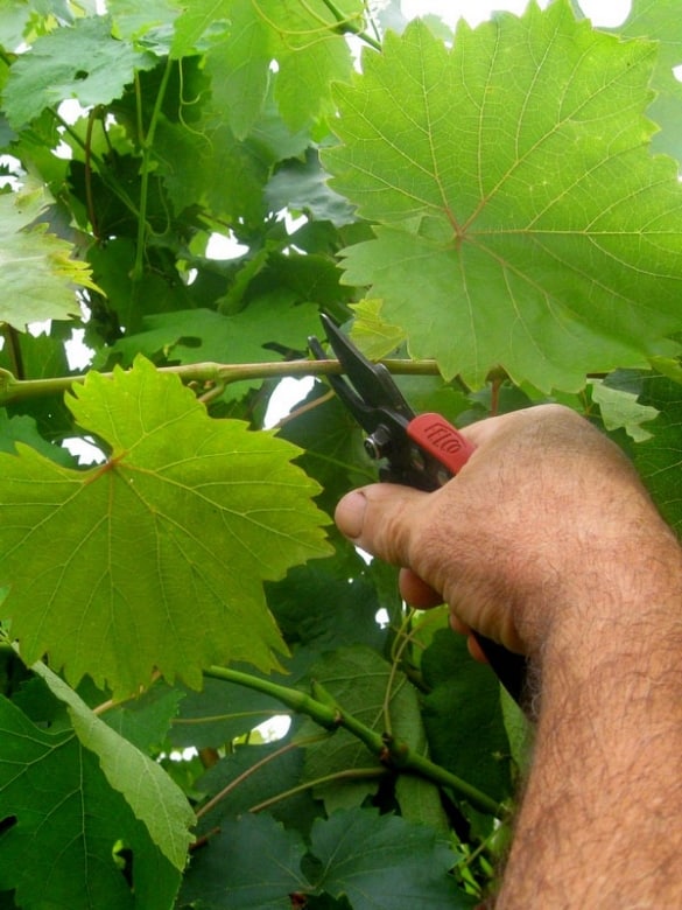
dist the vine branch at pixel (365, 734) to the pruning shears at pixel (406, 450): 0.170 m
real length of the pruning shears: 0.207 m
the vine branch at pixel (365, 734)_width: 0.008 m
